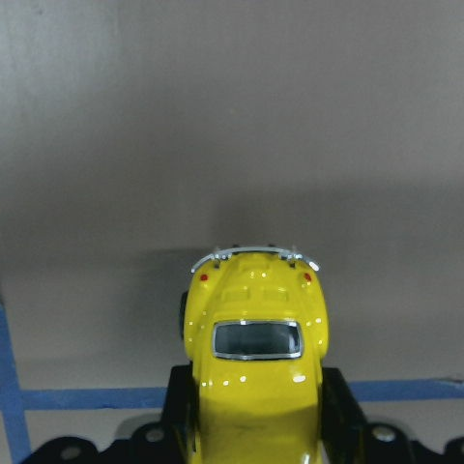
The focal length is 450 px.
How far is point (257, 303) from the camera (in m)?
0.133
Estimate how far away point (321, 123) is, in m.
0.162
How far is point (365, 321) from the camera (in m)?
0.182
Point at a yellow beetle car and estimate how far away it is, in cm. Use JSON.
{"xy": [253, 321], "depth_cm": 13.0}
